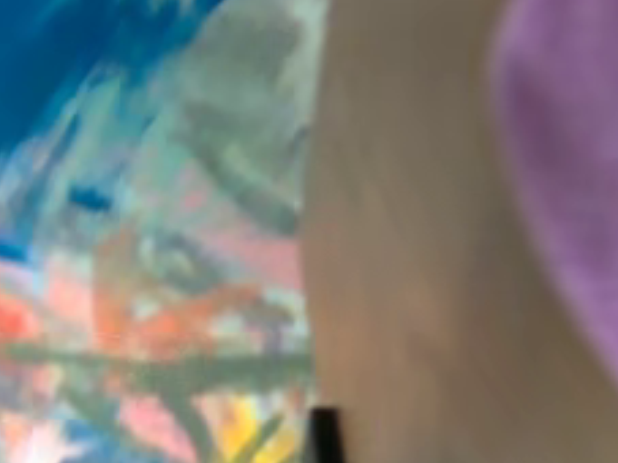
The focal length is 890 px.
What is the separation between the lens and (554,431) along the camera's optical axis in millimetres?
269

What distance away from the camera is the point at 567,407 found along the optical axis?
25.9 centimetres

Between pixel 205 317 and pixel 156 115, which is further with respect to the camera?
pixel 205 317

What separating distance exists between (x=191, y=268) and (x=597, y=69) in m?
1.107

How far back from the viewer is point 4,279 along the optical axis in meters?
1.312

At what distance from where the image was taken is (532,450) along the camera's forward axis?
0.282m

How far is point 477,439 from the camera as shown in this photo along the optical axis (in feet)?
1.109

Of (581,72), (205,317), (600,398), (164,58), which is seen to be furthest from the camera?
(205,317)

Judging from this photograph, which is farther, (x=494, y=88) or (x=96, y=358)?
(x=96, y=358)

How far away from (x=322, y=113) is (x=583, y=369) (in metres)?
0.613

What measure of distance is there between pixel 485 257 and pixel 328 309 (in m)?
0.392

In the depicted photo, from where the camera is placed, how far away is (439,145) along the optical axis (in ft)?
1.393

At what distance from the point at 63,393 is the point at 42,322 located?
0.470 ft

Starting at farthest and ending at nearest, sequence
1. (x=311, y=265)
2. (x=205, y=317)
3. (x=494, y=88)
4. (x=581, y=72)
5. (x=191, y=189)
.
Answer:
1. (x=205, y=317)
2. (x=191, y=189)
3. (x=311, y=265)
4. (x=494, y=88)
5. (x=581, y=72)

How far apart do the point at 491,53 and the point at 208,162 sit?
2.993 ft

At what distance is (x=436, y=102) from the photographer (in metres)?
0.436

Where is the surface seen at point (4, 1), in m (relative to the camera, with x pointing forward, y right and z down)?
(1.113, -0.381, -0.286)

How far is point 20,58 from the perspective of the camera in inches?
45.23

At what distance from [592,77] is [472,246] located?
0.116 meters

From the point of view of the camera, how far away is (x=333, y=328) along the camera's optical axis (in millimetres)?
690

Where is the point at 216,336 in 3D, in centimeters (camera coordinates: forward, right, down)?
(139.7, -14.8, 16.8)

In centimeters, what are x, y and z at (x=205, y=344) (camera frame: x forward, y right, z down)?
(140.5, -16.6, 18.2)

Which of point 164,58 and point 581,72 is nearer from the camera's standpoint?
point 581,72
